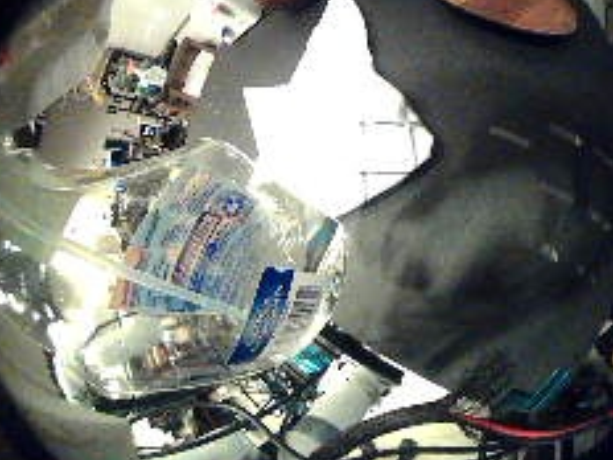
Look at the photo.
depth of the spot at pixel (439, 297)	19.6 cm.
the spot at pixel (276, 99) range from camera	33.0 cm.
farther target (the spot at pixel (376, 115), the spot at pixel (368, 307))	The spot at pixel (368, 307).
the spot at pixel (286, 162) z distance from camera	29.8 cm.
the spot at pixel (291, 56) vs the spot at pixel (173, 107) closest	The spot at pixel (291, 56).
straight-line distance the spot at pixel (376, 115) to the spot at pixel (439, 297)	22.0 cm.
